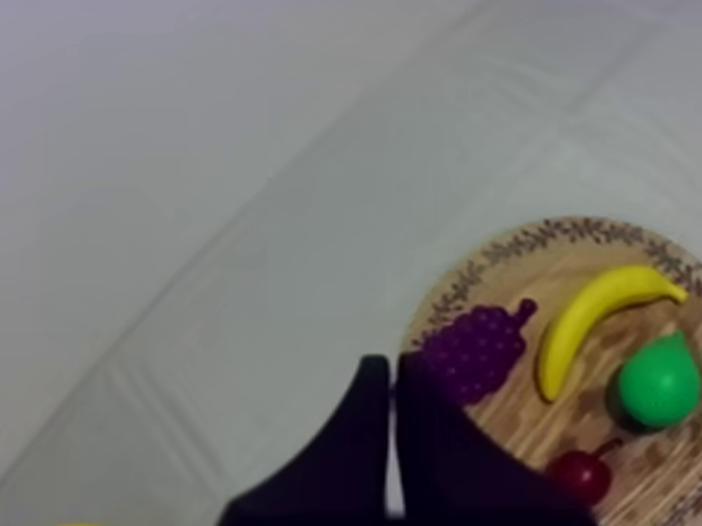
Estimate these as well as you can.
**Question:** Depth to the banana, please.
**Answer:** 446 mm

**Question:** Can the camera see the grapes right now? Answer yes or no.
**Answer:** yes

